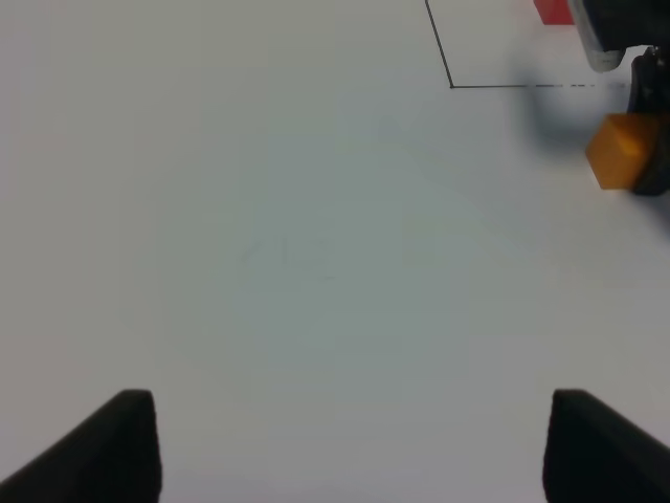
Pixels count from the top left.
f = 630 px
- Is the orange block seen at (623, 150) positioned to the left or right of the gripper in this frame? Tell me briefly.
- To reach the orange block seen at (623, 150), the hand has to go right.
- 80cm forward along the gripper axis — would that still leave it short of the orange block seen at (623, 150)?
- no
